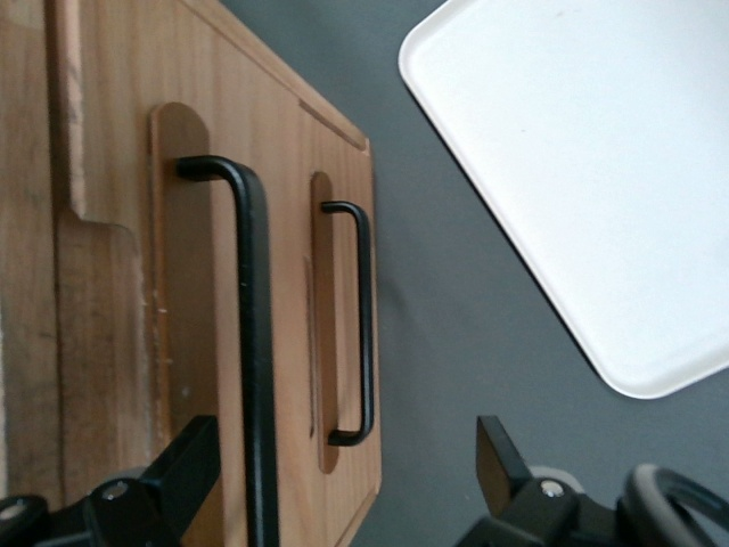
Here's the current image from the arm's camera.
**Which one's nearer, the cabinet at (x=104, y=286) or pixel (x=481, y=324)?**
Comparing how far the cabinet at (x=104, y=286) and pixel (x=481, y=324) are from the camera, the nearer is the cabinet at (x=104, y=286).

**Which one's nearer, pixel (x=154, y=154) or pixel (x=538, y=434)?**
Comparing how far pixel (x=154, y=154) and pixel (x=538, y=434) are from the camera, the nearer is pixel (x=154, y=154).

**Which one's nearer, pixel (x=158, y=98) or pixel (x=677, y=325)?**
Comparing how far pixel (x=158, y=98) and pixel (x=677, y=325) are from the camera, the nearer is pixel (x=158, y=98).

**Which one's nearer, pixel (x=253, y=125) or pixel (x=655, y=442)?**
Comparing how far pixel (x=253, y=125) and pixel (x=655, y=442) are from the camera, the nearer is pixel (x=253, y=125).

**Roughly how far is the cabinet at (x=104, y=286) from pixel (x=253, y=125) in the actual scene? No need to be exact.**
distance from the cabinet at (x=104, y=286) to pixel (x=253, y=125) is roughly 0.12 m

